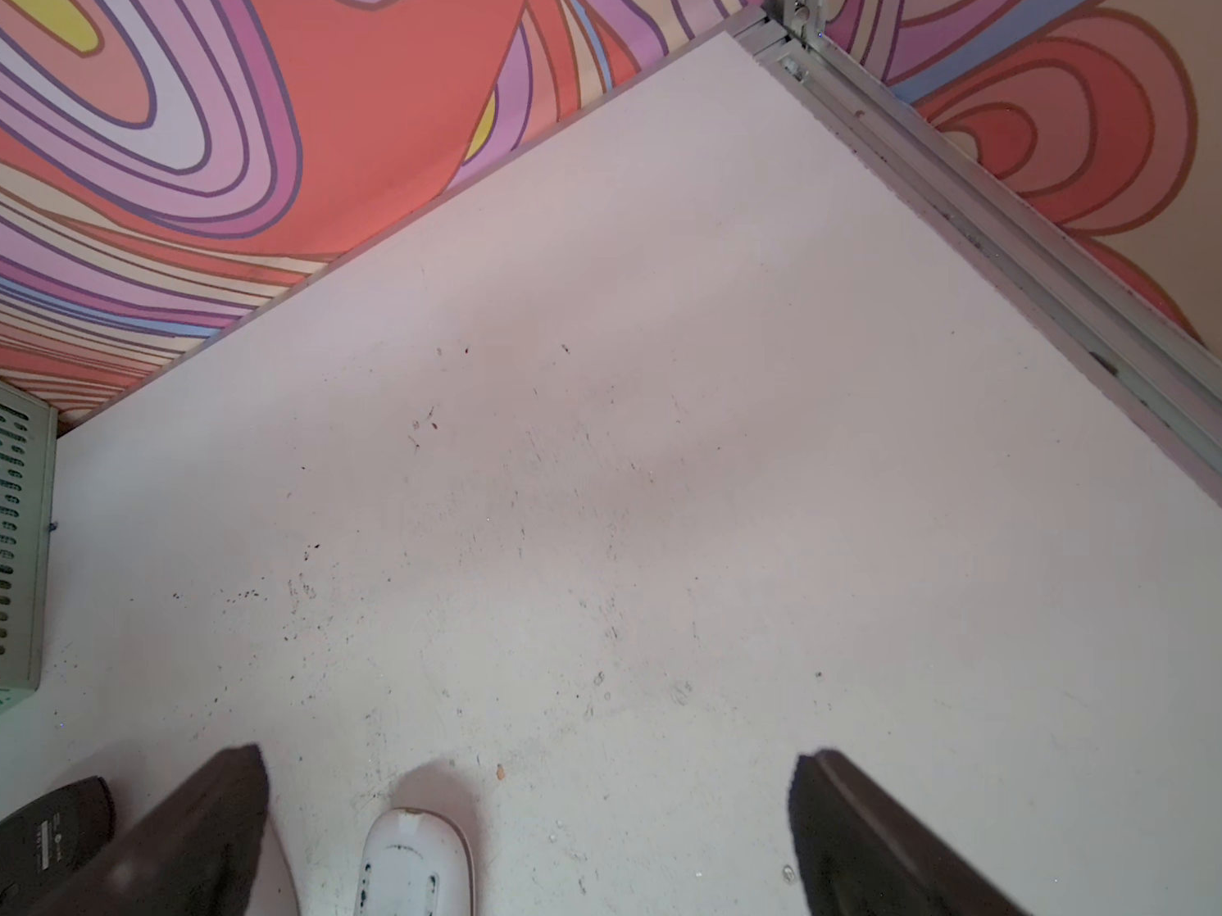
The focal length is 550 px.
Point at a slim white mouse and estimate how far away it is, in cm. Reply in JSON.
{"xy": [416, 881], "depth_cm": 23.5}
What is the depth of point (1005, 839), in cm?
20.0
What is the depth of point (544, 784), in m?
0.26
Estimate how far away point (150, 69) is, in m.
0.36
